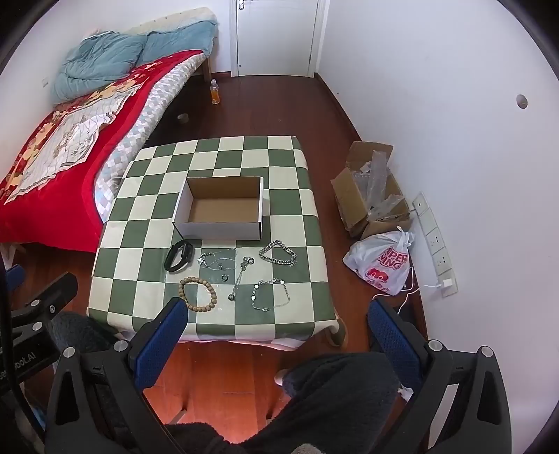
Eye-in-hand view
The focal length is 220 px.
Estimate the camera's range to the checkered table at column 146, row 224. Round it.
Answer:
0.46 m
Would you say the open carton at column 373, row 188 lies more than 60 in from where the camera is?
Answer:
no
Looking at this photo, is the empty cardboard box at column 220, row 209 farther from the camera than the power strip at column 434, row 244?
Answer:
no
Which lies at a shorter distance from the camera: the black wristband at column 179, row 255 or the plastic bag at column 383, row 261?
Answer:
the black wristband
